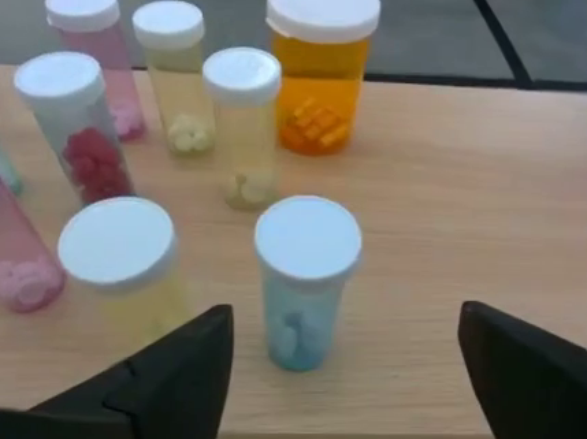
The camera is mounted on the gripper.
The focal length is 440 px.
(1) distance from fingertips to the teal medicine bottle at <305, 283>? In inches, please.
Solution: 0.6
